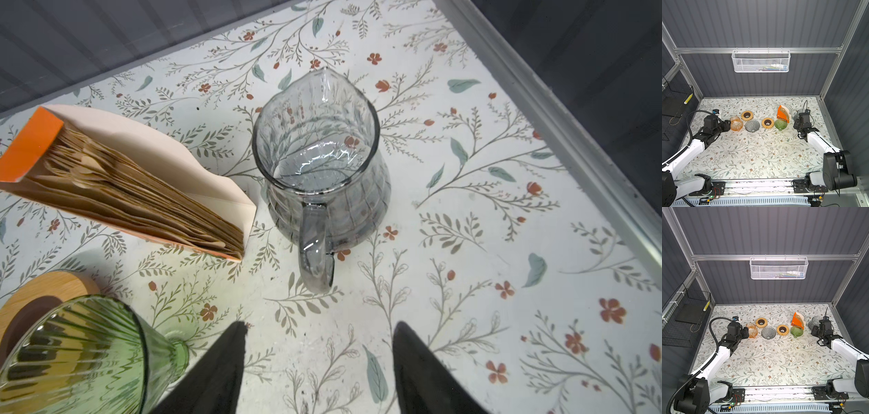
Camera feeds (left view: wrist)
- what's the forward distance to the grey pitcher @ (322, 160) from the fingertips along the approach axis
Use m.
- 0.169 m
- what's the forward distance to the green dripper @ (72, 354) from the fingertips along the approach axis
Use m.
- 0.036 m
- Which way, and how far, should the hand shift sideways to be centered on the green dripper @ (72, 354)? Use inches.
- left 6.5 in
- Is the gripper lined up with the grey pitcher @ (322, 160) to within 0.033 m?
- yes
